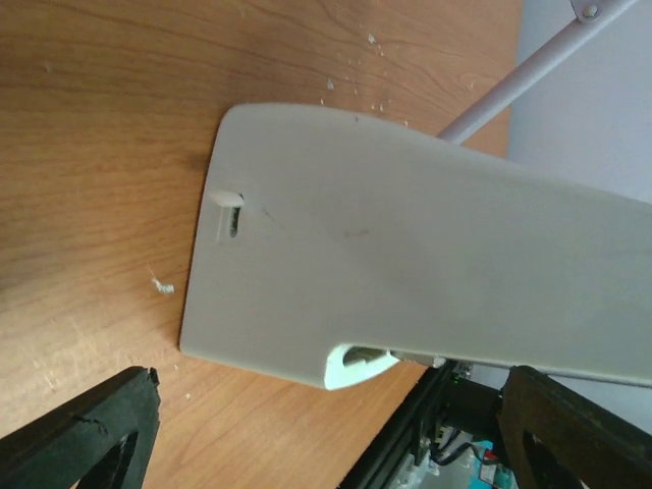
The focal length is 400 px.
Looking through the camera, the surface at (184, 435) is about 169mm away.
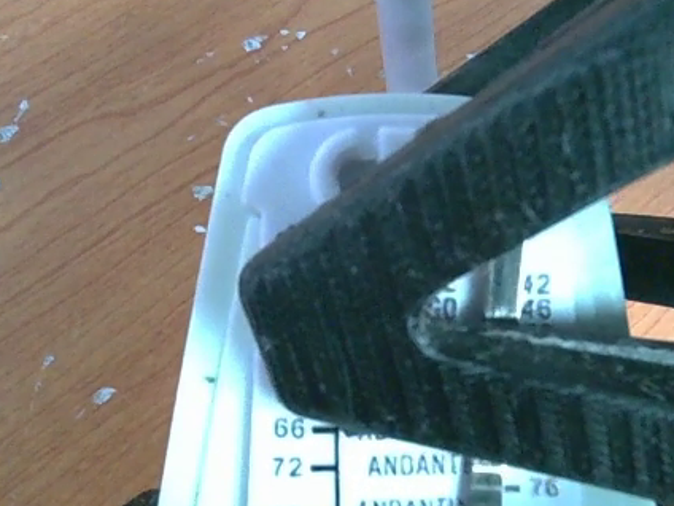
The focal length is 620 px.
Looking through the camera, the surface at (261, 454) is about 62mm away.
